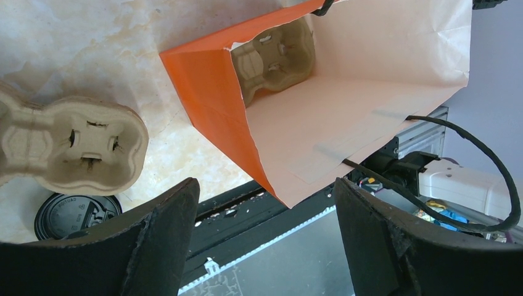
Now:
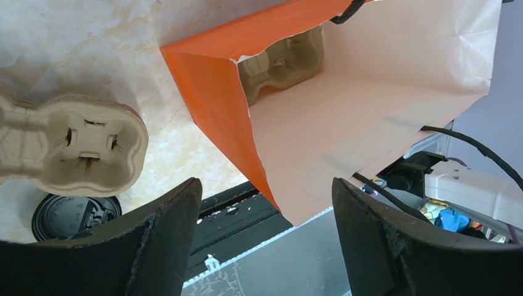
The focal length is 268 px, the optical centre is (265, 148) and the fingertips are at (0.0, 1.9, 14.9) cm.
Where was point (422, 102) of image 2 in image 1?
[407, 95]
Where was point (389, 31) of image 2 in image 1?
[374, 32]
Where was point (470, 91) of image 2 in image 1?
[450, 84]
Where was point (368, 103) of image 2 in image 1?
[357, 100]
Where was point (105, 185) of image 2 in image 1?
[106, 184]
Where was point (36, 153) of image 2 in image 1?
[41, 152]
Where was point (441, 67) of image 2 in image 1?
[423, 63]
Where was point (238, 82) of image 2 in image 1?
[233, 70]
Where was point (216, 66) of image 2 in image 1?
[211, 60]
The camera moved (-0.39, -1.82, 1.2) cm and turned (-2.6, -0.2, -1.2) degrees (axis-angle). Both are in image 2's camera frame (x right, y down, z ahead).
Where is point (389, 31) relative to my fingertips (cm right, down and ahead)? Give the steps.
Same point in image 1: (374, 32)
Lens distortion: small
Corrected for the turn = (374, 32) rotated by (2.6, 0.2, 1.2) degrees = (380, 19)
Shift in y = 19 - 31 = -12 px
Pixels from centre = 19 - 148 = -129 px
Depth = (focal length * move down - pixels from centre * move ahead) / shift = (268 * (-1.82) - (-129) * 1.2) / (-12) = (-487.76 - (-154.8)) / (-12) = -332.96 / (-12) = 27.7 cm
Right of the camera: about 13.0 cm
Down from the camera: about -12.3 cm
From the fingertips = (right, down, depth) - fingertips = (13.0, -12.3, 27.7) - (0.0, 1.9, 14.9) = (13.0, -14.2, 12.8) cm
Would closing now pinch that exact spot? no
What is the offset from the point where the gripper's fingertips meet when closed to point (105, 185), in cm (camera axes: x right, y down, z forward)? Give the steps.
Same point in image 1: (106, 184)
Lens distortion: small
Corrected for the turn = (106, 184) rotated by (2.6, 0.2, 1.2) degrees = (107, 168)
Shift in y = 168 - 185 = -17 px
Pixels from centre = 168 - 148 = 20 px
Depth = (focal length * move down - pixels from centre * move ahead) / shift = (268 * (-1.82) - 20 * 1.2) / (-17) = (-487.76 - 24) / (-17) = -511.76 / (-17) = 30.1 cm
Right of the camera: about -18.3 cm
Down from the camera: about 4.2 cm
From the fingertips = (right, down, depth) - fingertips = (-18.3, 4.2, 30.1) - (0.0, 1.9, 14.9) = (-18.3, 2.3, 15.2) cm
Would closing now pinch that exact spot? no
